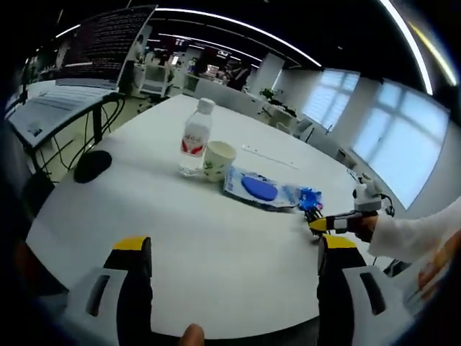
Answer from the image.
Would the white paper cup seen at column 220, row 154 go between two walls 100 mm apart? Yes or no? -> yes
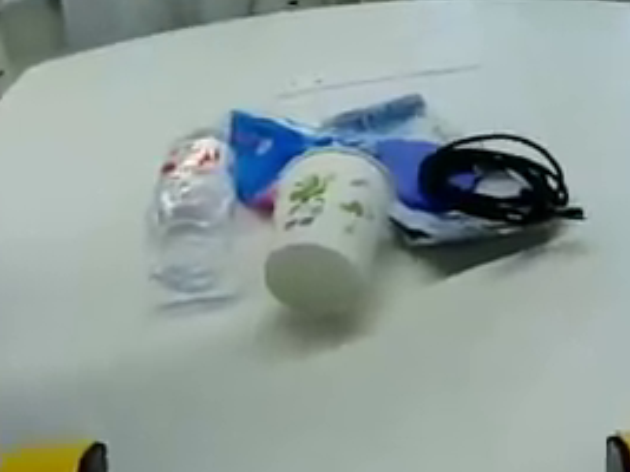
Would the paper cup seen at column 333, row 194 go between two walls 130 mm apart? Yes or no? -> yes
